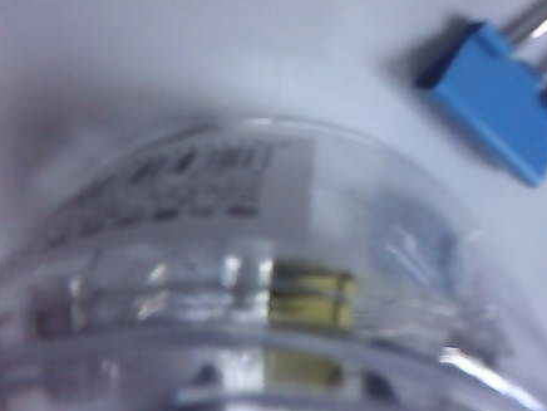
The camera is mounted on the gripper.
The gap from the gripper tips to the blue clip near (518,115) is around two inches.
